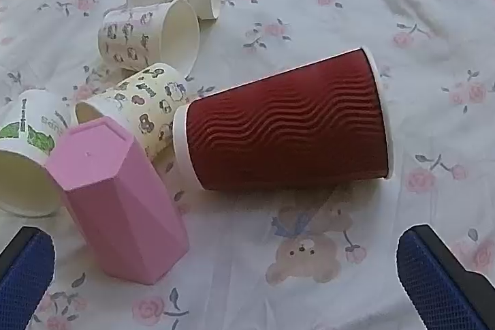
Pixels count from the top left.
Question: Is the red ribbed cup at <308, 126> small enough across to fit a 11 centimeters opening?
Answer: Yes

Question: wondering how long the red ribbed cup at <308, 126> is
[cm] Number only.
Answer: 12.7

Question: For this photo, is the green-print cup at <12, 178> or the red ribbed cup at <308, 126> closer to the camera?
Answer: red ribbed cup

